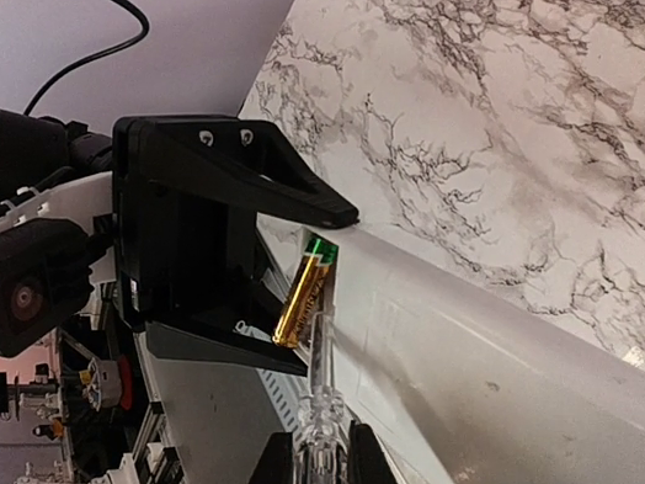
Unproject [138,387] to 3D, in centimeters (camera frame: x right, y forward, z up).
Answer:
(-109.3, 227.6, -87.4)

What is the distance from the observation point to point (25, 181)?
0.584 ft

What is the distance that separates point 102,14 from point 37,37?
0.104m

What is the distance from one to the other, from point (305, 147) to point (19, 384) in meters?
3.354

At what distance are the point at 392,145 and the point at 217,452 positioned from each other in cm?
52.3

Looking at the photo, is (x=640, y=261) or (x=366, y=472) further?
(x=640, y=261)

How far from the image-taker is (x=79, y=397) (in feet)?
8.695

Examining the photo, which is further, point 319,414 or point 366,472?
point 319,414

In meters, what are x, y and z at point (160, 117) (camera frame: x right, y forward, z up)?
(-0.066, 0.160, 0.051)

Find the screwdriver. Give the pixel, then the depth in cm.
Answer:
(319, 395), 10.5 cm

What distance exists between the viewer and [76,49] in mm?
506

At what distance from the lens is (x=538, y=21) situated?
27.2 cm

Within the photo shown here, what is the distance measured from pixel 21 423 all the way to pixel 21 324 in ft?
11.796

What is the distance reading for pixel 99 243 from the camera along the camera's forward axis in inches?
6.58

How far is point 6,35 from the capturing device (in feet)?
1.429

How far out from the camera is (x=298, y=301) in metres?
0.149

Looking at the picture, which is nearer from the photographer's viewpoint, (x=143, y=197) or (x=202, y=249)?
(x=143, y=197)

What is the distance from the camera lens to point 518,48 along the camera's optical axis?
0.286 meters
